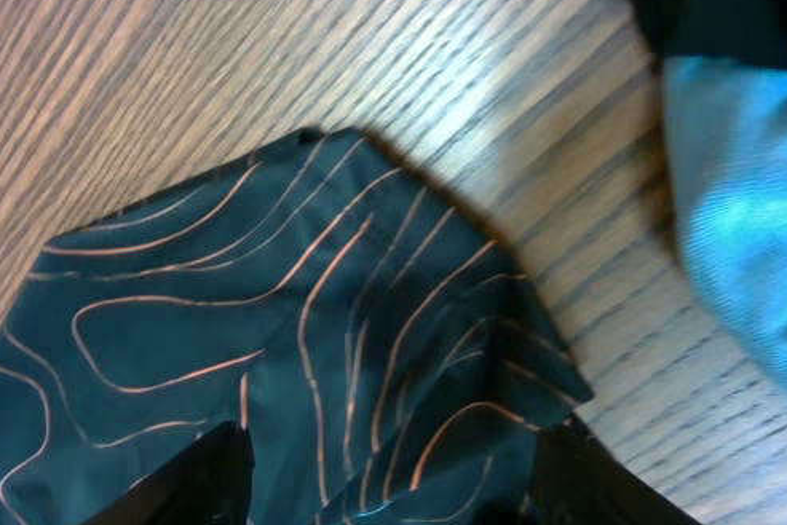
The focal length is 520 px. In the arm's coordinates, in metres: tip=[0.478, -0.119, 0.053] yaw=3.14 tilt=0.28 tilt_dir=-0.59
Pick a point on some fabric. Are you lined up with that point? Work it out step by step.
Fabric: at (288, 300)
Spot straight below the gripper: (436, 337)
Error right in the image ≈ -0.044 m
Error up in the image ≈ 0.007 m
Image right, in the arm's axes = (cos(yaw), sin(yaw)) = (cos(3.14), sin(3.14)) = (-1.000, 0.002)
Image up, in the arm's axes = (-sin(yaw), cos(yaw)) = (-0.002, -1.000)
Move = error right × image right + error up × image up = -0.044 × (-1.000, 0.002) + 0.007 × (-0.002, -1.000) = (0.044, -0.007) m
New position = tip + move = (0.478, -0.119) + (0.044, -0.007) = (0.522, -0.126) m
Length of the move = √(0.044² + (-0.007)²) = 0.045 m
Lined up (within 0.02 m)? 0.045 ≥ 0.02, so no
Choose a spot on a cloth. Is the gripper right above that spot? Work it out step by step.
Cloth: at (784, 23)
Spot straight below the gripper: (436, 337)
Error right in the image ≈ 0.064 m
Error up in the image ≈ 0.076 m
Image right, in the arm's axes = (cos(yaw), sin(yaw)) = (cos(3.14), sin(3.14)) = (-1.000, 0.002)
Image up, in the arm's axes = (-sin(yaw), cos(yaw)) = (-0.002, -1.000)
Move = error right × image right + error up × image up = 0.064 × (-1.000, 0.002) + 0.076 × (-0.002, -1.000) = (-0.064, -0.076) m
New position = tip + move = (0.478, -0.119) + (-0.064, -0.076) = (0.414, -0.195) m
Length of the move = √((-0.064)² + (-0.076)²) = 0.099 m
Lined up (within 0.02 m)? 0.099 ≥ 0.02, so no
